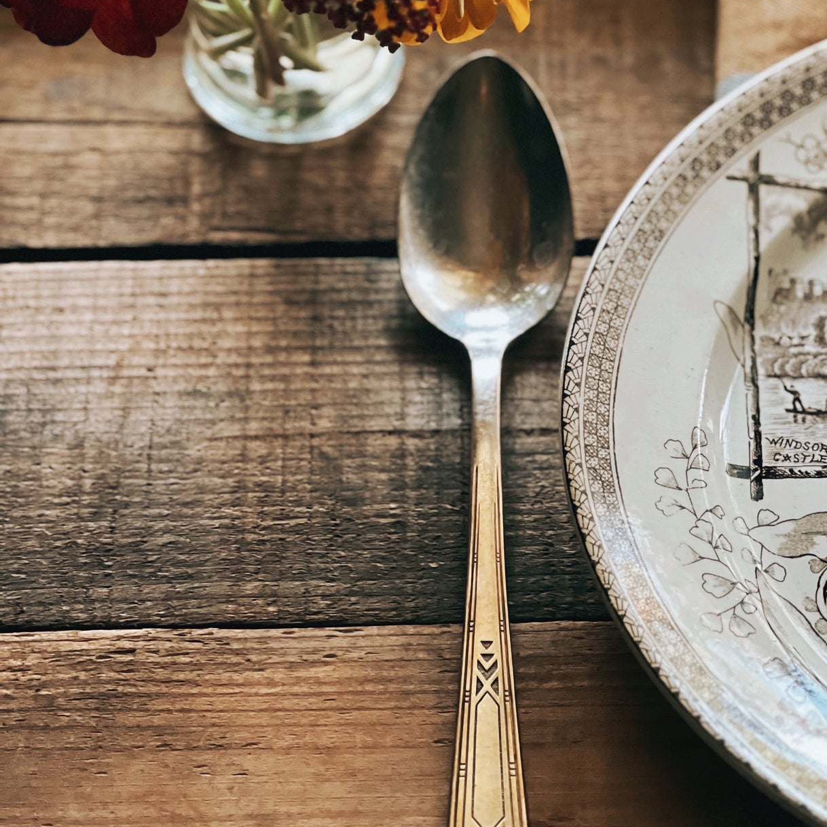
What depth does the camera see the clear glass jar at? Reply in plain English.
It's roughly 38.9cm from the lens.

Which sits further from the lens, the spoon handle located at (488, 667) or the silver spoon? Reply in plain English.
The silver spoon.

